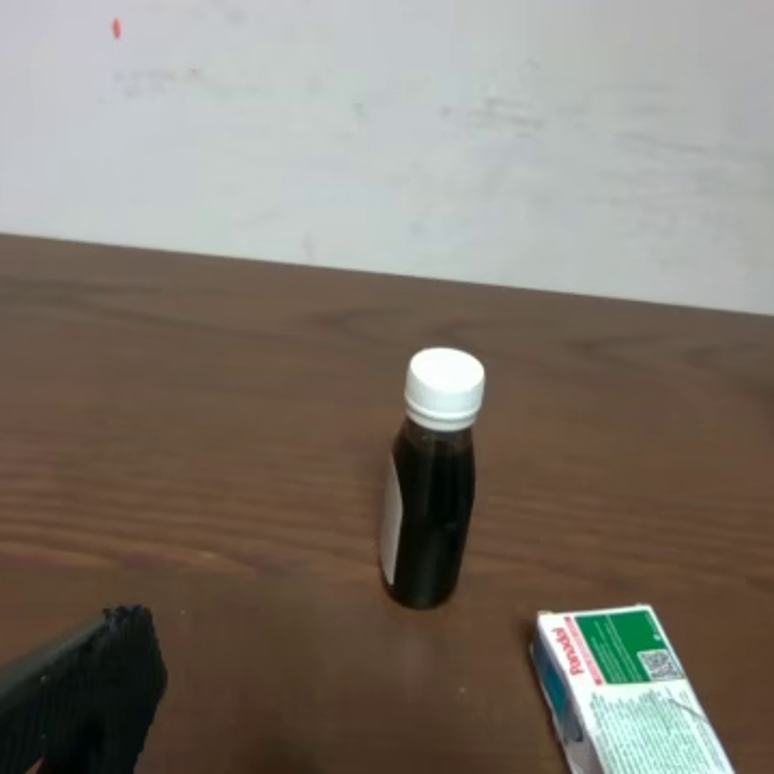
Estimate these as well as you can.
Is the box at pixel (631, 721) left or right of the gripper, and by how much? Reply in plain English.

5.5 centimeters right to line up with the box at pixel (631, 721).

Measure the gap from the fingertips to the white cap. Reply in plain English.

16.8 centimeters from the fingertips.

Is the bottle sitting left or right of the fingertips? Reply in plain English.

I'm going with left.

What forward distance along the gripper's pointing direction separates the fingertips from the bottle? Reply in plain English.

Still 16.1 centimeters.

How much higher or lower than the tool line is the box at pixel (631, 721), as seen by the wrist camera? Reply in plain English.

That's 13.8 centimeters down, gripper frame.

